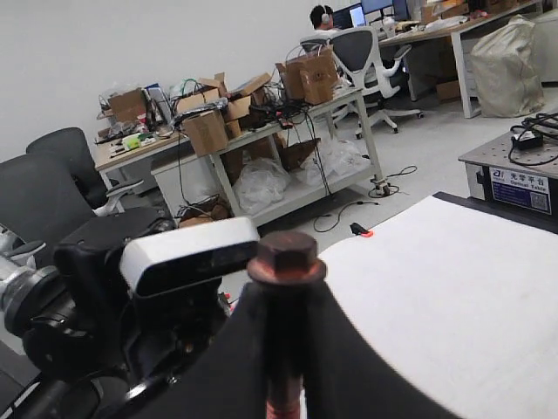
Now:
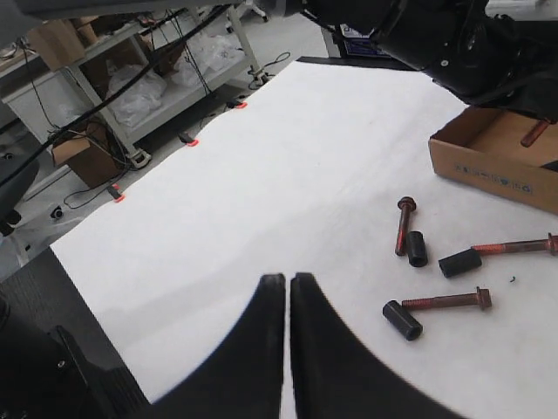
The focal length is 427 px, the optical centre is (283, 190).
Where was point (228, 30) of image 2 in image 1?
[358, 136]
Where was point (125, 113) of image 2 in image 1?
[248, 201]
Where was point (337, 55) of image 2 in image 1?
[481, 197]
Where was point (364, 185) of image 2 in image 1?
[513, 383]
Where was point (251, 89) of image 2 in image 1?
[371, 197]
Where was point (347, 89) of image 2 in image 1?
[493, 244]
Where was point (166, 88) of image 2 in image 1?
[289, 183]
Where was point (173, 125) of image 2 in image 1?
[289, 218]
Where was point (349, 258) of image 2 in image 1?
out of view
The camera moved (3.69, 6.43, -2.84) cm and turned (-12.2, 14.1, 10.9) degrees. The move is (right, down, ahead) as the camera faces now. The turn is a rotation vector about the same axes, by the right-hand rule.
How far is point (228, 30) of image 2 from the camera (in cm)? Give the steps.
Match in image 1: (358, 136)
Lens distortion: small
With the camera's turn undone = (358, 136) rotated by (12.2, -14.1, -10.9) degrees = (232, 37)
Disparity in y = 37 - 30 = 7 px, too small to triangulate
Depth by eye ≈ 349.4 cm
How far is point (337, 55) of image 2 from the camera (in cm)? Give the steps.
Match in image 1: (481, 197)
Lens distortion: small
With the camera's turn undone = (481, 197) rotated by (12.2, -14.1, -10.9) degrees = (358, 82)
Disparity in y = 82 - 55 = 27 px
Pixels from centre = 82 - 190 = -108 px
Depth = (focal length × move down - pixels from centre × move ahead) / disparity = (427 × 6.43 - (-108) × (-2.84)) / 27 = (2745.61 - 306.72) / 27 = 2438.89 / 27 = 90.3 cm
